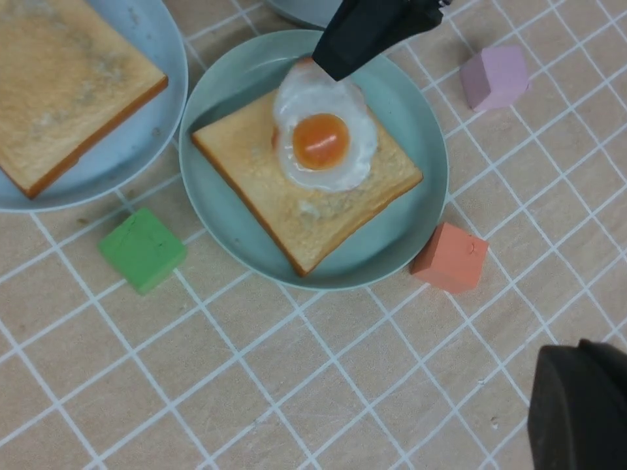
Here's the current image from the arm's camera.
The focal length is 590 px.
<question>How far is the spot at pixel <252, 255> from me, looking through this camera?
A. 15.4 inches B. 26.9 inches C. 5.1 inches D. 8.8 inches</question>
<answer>A. 15.4 inches</answer>
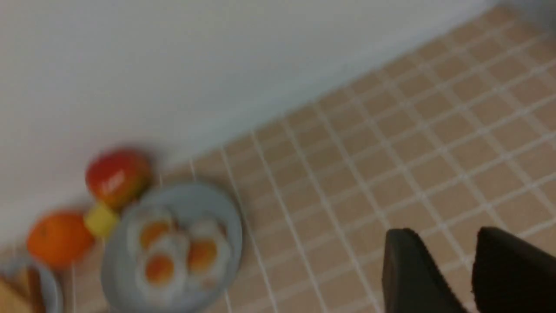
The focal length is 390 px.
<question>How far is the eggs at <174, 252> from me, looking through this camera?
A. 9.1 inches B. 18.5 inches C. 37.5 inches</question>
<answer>B. 18.5 inches</answer>
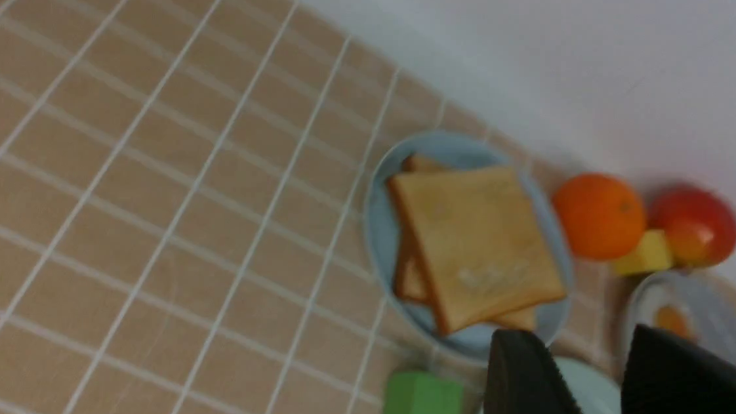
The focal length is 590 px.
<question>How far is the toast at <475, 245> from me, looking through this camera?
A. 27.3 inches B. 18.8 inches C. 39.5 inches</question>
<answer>B. 18.8 inches</answer>
